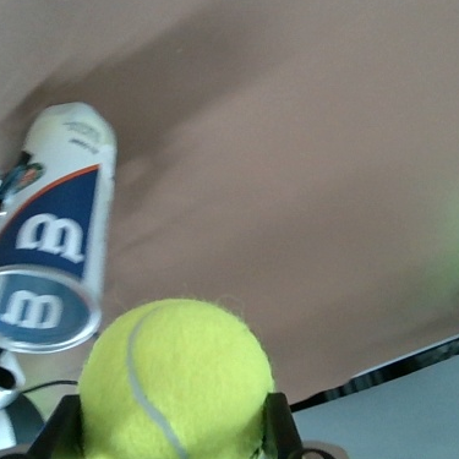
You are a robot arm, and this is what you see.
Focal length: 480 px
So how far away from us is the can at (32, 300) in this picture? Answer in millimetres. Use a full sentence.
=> In camera coordinates, the can at (32, 300) has a depth of 323 mm.
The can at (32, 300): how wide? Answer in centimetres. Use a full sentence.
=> The can at (32, 300) measures 7.5 cm across.
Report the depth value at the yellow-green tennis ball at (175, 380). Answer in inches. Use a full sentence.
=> In this image, the depth of the yellow-green tennis ball at (175, 380) is roughly 5.2 in.
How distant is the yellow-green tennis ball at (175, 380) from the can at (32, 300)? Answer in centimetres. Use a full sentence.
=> The vector from the can at (32, 300) to the yellow-green tennis ball at (175, 380) has a length of 21.9 cm.
